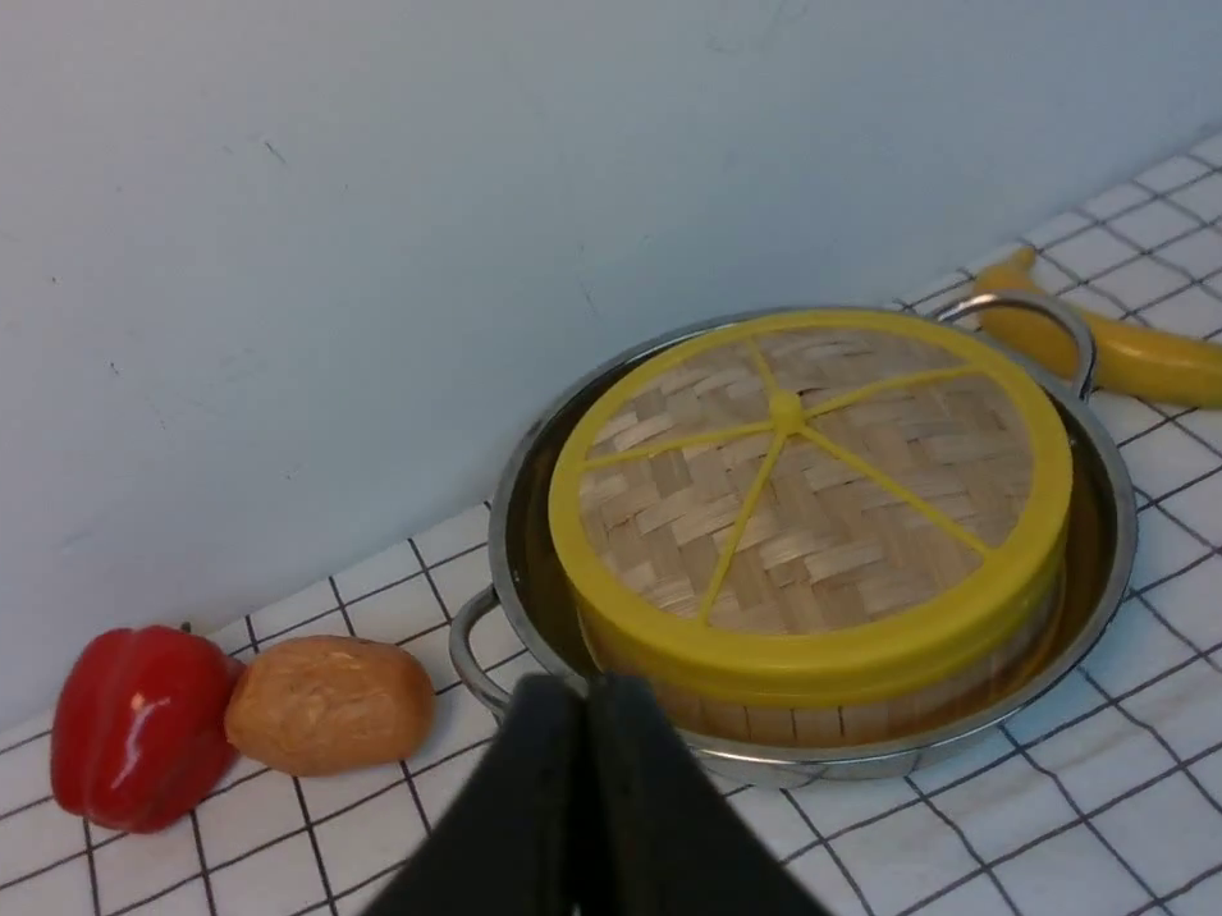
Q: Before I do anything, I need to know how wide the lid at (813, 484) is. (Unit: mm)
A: About 203 mm.
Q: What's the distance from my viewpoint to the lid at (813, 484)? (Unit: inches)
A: Somewhere near 18 in.
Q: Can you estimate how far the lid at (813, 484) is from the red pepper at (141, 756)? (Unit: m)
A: Just about 0.30 m.
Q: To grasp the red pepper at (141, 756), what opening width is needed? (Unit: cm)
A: It's about 7 cm across.
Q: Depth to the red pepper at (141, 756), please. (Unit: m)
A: 0.49 m.
